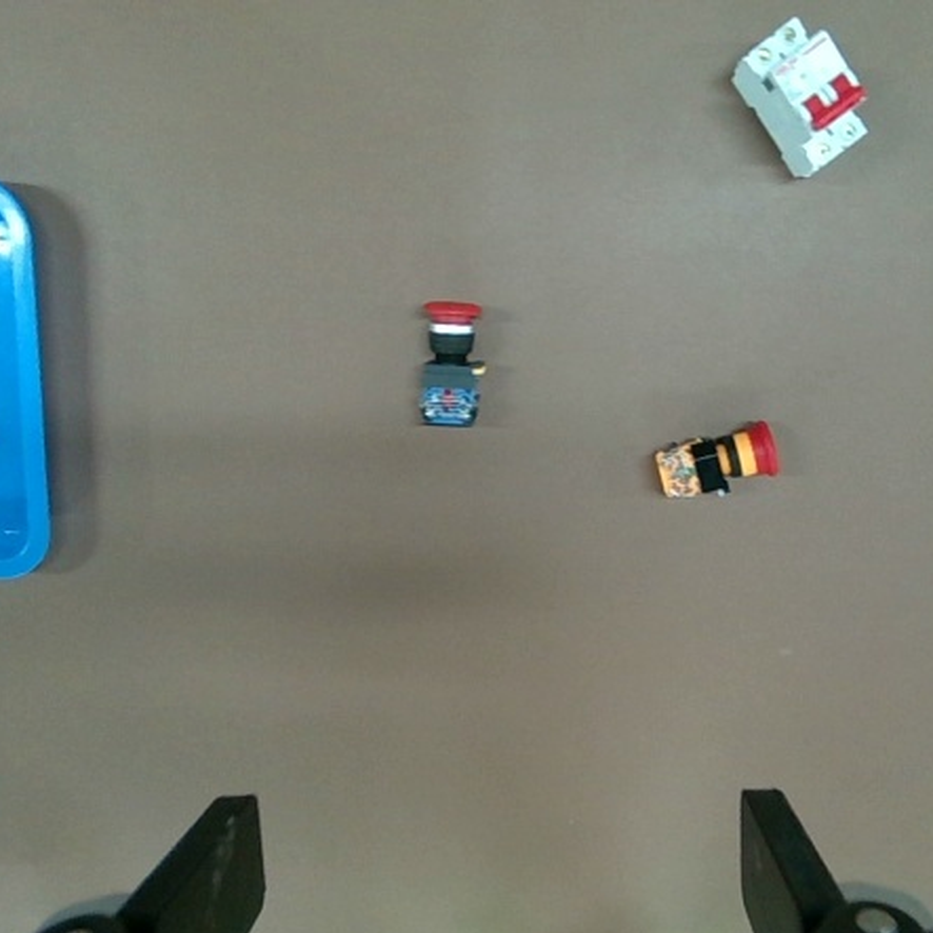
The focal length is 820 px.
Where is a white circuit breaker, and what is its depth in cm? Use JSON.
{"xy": [795, 78], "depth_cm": 44.6}
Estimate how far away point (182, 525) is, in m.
0.579
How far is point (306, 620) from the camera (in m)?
0.595
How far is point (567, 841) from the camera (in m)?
0.637
